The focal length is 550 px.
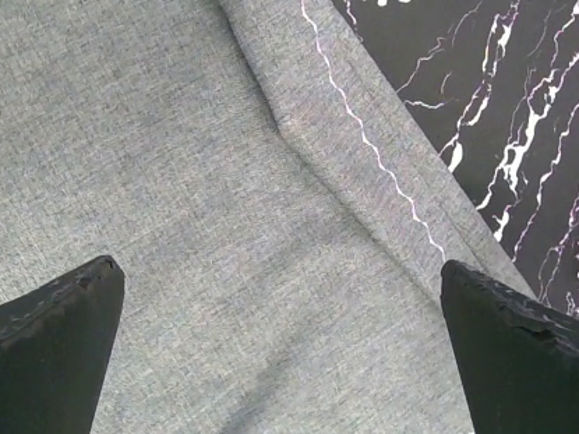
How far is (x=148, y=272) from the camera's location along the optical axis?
31.4 centimetres

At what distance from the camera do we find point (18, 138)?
0.278m

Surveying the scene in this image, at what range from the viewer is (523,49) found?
1.334 feet

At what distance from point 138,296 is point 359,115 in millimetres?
178

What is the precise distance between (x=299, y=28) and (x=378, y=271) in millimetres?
170

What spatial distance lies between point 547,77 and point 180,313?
0.329 m

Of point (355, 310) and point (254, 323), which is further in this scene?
point (355, 310)

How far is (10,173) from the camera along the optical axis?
278 mm

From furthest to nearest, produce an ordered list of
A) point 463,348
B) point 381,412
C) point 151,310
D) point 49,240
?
point 381,412 > point 151,310 > point 49,240 > point 463,348

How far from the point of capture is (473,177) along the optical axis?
1.324 ft

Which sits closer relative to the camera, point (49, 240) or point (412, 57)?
point (49, 240)

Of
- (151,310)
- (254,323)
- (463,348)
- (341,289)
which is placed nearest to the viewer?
(463,348)

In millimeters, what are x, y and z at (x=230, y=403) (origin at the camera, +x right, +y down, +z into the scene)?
(-37, 119, 349)

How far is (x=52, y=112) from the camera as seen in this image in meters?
0.282

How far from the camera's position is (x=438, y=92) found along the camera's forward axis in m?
0.380

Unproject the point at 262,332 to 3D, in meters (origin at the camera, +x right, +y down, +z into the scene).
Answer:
(-0.017, 0.074, 0.350)

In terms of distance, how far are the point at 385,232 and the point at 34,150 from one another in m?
0.224

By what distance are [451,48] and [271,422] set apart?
0.285 m

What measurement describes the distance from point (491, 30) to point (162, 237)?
0.912 feet

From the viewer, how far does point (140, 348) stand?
1.046 ft

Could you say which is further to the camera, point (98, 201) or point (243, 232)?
point (243, 232)

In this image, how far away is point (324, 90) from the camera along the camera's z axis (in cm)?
33.9

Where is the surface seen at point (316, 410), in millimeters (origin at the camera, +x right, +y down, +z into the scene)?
(18, 132, 375)
